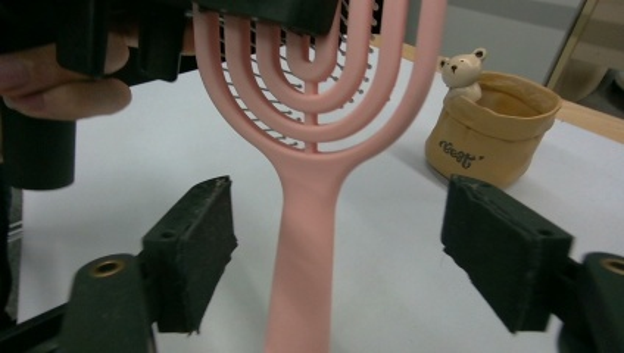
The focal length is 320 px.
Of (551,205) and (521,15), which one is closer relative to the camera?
(551,205)

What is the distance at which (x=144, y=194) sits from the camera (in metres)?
0.29

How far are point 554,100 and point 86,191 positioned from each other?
397 millimetres

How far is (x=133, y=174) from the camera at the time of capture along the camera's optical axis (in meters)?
0.31

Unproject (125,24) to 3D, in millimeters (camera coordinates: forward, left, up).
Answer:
(151, 88, 72)

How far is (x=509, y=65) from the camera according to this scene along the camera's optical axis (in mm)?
1306

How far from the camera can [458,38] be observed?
1397 millimetres

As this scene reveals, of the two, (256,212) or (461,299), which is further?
(256,212)

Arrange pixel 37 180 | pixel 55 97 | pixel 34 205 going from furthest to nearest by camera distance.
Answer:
pixel 34 205 > pixel 37 180 > pixel 55 97

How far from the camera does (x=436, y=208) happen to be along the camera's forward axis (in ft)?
0.85

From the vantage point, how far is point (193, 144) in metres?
0.34

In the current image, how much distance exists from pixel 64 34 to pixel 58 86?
0.04m

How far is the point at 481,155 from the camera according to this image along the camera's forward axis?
24.2 cm

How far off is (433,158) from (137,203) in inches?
10.38

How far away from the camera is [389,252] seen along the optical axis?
23.0cm

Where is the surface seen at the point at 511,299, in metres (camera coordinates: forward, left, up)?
(0.071, -0.045, -0.028)
